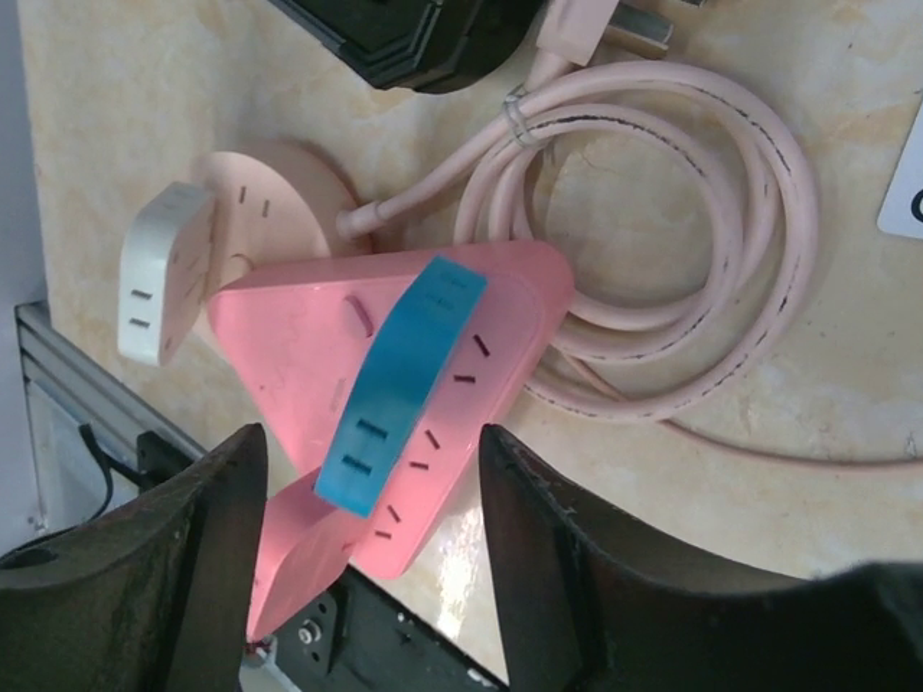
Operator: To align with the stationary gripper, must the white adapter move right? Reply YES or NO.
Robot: YES
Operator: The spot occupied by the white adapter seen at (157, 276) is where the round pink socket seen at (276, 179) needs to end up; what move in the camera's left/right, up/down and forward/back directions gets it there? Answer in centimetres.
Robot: 3.7 cm left; 4.0 cm down; 2.2 cm back
